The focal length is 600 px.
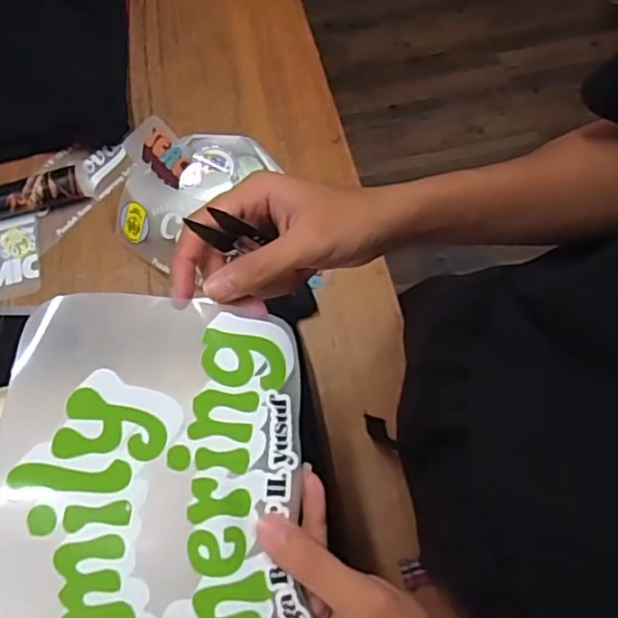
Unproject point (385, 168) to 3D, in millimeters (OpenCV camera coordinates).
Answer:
(224, -418, 1737)

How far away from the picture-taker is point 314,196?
1.117 ft

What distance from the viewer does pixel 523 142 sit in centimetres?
180.3

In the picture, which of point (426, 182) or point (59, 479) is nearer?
point (59, 479)

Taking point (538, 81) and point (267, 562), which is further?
point (538, 81)

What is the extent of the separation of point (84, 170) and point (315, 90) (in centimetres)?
36.3

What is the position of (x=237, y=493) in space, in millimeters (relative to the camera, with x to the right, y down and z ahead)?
(-37, 91, 317)

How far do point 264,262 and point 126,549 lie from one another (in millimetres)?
149

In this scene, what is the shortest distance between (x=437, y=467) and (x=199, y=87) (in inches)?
25.03

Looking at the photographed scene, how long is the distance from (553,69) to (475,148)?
0.36 m

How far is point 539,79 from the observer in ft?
6.00

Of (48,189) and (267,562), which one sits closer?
(267,562)

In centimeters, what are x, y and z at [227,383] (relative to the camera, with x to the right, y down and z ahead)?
(-4.3, 3.7, 31.8)

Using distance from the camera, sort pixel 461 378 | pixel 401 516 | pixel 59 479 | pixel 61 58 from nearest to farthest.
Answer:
1. pixel 59 479
2. pixel 461 378
3. pixel 401 516
4. pixel 61 58

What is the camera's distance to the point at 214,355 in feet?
1.04

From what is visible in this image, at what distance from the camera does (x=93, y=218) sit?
2.609 ft

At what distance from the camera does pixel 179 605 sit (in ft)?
0.92

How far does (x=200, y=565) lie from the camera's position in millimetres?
296

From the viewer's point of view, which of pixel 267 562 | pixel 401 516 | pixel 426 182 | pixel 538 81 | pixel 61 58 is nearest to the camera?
pixel 267 562

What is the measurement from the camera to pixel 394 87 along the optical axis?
1830 millimetres

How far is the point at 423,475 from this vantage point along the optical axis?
1.899 feet

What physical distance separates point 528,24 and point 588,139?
5.826 ft

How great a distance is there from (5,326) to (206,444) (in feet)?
1.74
